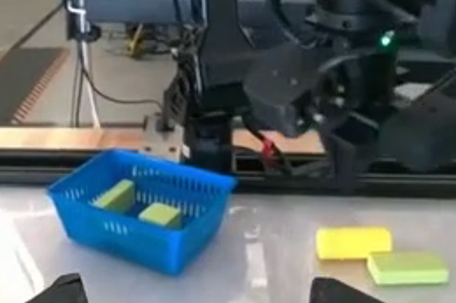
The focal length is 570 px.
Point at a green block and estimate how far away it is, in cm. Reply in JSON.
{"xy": [399, 267], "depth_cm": 49.3}
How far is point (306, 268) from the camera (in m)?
0.516
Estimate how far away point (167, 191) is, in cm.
59.6
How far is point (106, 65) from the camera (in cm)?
343.0
